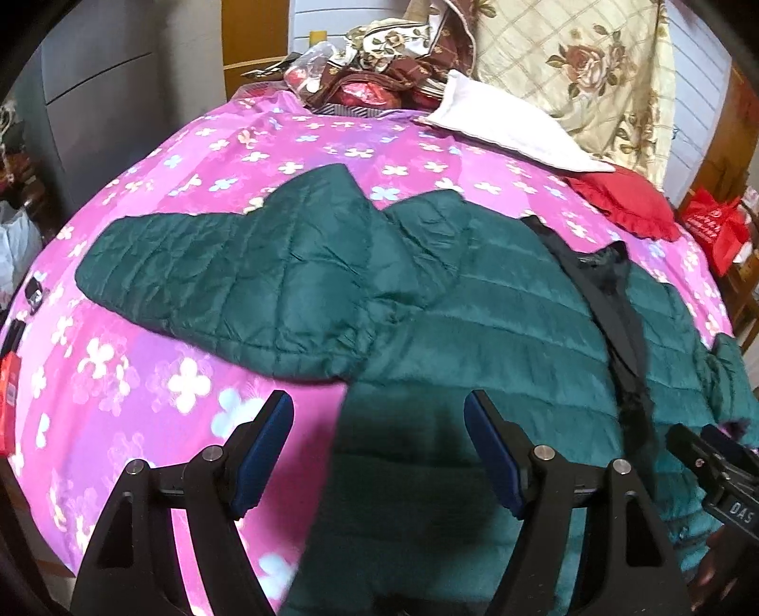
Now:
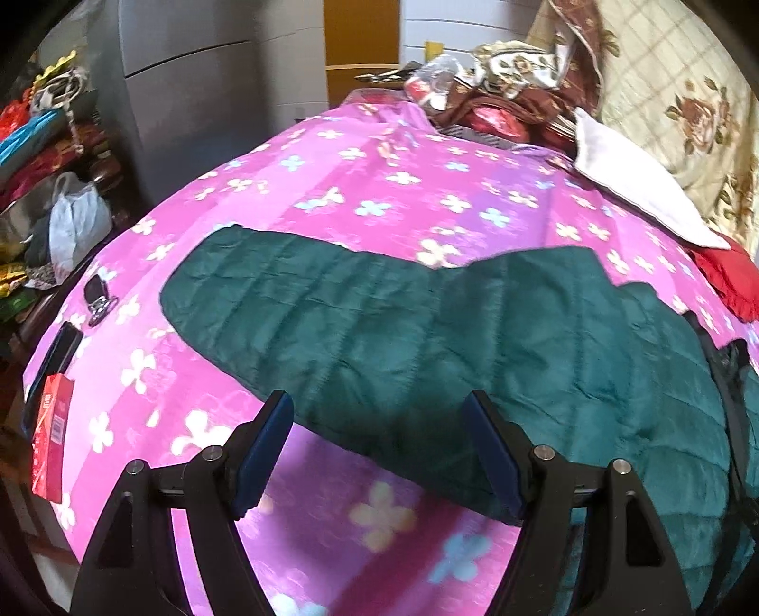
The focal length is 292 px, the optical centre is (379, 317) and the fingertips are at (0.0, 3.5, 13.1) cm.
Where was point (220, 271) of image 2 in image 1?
[110, 246]
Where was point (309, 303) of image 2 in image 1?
[157, 252]
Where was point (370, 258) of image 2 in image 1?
[202, 217]
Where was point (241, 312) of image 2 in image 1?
[119, 268]
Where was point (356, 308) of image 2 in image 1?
[183, 250]
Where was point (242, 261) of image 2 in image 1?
[123, 237]
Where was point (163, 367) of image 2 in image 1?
[78, 322]
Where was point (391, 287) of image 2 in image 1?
[208, 232]
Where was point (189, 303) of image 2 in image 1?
[91, 273]
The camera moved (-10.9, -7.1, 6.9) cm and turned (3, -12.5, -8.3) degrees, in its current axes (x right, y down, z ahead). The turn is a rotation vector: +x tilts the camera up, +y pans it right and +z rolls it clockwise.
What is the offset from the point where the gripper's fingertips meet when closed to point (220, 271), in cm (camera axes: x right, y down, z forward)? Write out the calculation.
Match in image 1: (110, 246)
Lens distortion: too large to triangulate
Depth by eye ≈ 22.2 cm
Right of the camera ≈ -13.6 cm
Down from the camera ≈ -4.0 cm
Offset = (right, down, depth) - fingertips = (-13.6, -4.0, 22.2) - (0.0, 3.5, 13.1) = (-13.6, -7.5, 9.1) cm
If I closed now, would that point be between the fingertips? no
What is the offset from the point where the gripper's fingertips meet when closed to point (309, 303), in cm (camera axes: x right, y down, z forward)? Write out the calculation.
Match in image 1: (157, 252)
Lens distortion: too large to triangulate
Depth by eye ≈ 20.4 cm
Right of the camera ≈ -5.0 cm
Down from the camera ≈ -1.1 cm
Offset = (right, down, depth) - fingertips = (-5.0, -1.1, 20.4) - (0.0, 3.5, 13.1) = (-5.0, -4.6, 7.3) cm
If I closed now, would that point be between the fingertips? no
